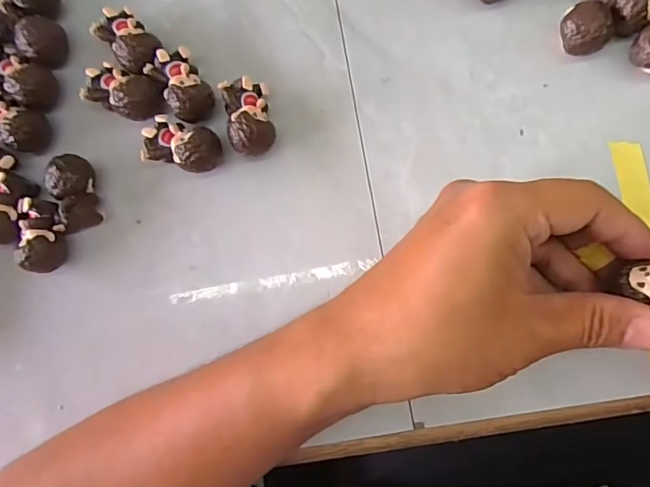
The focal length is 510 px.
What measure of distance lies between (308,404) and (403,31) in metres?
0.20

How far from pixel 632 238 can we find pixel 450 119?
11.1 cm

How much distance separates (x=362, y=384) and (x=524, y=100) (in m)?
0.18

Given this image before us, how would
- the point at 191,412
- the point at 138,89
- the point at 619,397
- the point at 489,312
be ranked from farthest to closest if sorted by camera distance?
the point at 138,89, the point at 619,397, the point at 191,412, the point at 489,312

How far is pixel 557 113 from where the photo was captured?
0.27 m

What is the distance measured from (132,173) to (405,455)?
303 mm

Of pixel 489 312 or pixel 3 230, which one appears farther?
pixel 3 230

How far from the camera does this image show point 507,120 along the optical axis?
0.893 ft

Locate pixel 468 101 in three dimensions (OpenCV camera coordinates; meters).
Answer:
(0.078, -0.077, 0.277)

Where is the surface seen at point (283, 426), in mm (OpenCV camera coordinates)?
(-16, 74, 207)

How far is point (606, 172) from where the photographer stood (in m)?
0.26

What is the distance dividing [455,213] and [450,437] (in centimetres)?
13.5

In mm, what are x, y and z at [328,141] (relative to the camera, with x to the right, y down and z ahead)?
(2, -57, 285)

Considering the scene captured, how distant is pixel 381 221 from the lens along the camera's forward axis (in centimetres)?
27.7

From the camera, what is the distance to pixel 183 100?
273 millimetres

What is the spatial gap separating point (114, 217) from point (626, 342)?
0.872 ft

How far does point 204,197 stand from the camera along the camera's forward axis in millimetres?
287

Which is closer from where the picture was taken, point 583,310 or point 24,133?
point 583,310

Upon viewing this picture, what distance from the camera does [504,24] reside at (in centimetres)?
27.6

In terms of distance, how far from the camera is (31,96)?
0.29m

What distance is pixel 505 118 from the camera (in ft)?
0.89

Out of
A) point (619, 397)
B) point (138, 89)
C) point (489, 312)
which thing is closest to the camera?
point (489, 312)

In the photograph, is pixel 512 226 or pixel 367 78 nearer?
pixel 512 226
